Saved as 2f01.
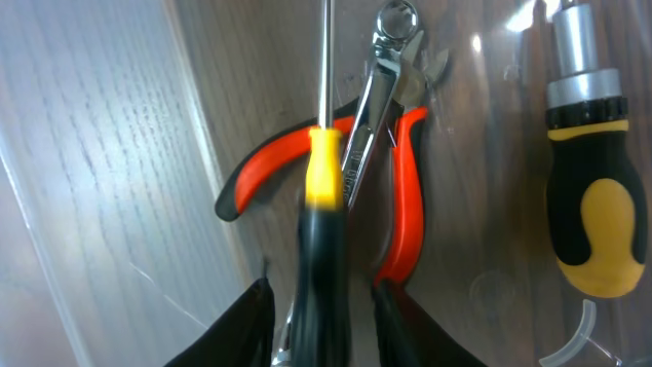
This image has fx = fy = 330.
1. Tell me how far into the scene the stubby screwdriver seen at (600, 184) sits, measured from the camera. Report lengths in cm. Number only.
11.9
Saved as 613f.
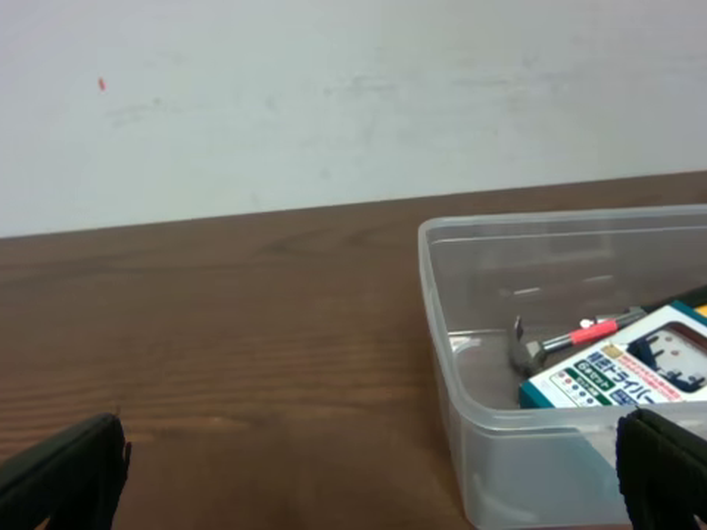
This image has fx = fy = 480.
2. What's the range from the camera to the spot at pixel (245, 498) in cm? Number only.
27.6
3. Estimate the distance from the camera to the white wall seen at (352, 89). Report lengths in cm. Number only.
55.5
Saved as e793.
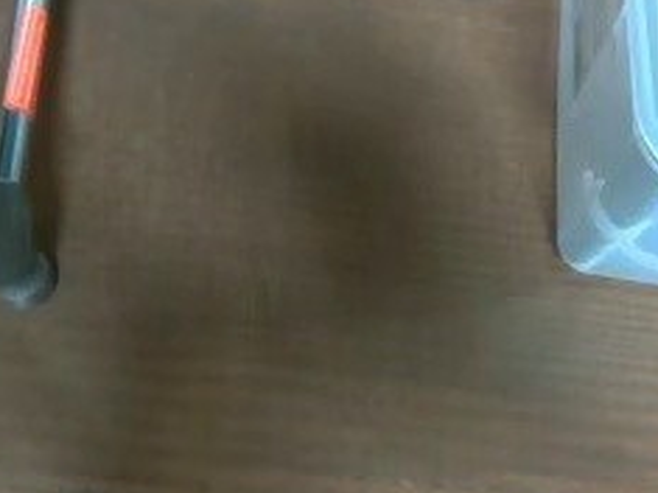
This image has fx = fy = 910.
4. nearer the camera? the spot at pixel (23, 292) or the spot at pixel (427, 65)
spot at pixel (23, 292)
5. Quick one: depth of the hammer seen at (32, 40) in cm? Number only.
25.9
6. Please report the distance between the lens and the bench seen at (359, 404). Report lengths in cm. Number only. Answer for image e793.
25.7
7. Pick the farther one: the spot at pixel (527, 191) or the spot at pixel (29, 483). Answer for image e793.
spot at pixel (527, 191)
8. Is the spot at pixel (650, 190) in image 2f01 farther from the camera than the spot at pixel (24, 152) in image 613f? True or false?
false
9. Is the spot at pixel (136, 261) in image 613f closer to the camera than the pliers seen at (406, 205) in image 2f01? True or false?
false
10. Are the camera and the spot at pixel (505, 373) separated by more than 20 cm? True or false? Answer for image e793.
true
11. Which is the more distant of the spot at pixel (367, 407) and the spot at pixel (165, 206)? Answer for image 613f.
spot at pixel (165, 206)
